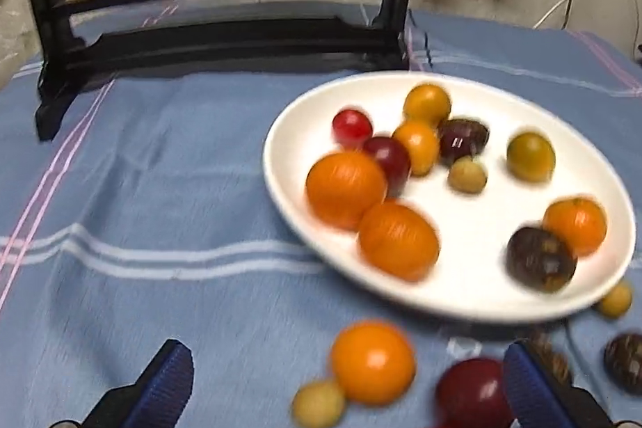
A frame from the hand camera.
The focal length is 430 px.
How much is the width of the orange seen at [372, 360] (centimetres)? ~3.5 centimetres
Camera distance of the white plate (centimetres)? ~23.1 centimetres
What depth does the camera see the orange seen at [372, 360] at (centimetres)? ~17.2 centimetres
